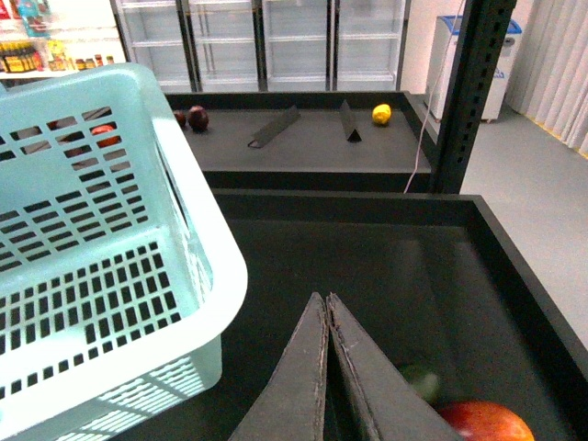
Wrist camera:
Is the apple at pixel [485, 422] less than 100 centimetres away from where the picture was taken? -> yes
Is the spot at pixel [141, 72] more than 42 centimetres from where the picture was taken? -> no
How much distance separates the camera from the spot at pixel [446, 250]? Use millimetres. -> 771 millimetres from the camera.
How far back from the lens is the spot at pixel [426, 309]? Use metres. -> About 0.64 metres.
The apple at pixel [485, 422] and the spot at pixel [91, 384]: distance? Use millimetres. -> Looks like 440 millimetres.
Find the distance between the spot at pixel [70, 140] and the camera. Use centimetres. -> It's 36 centimetres away.
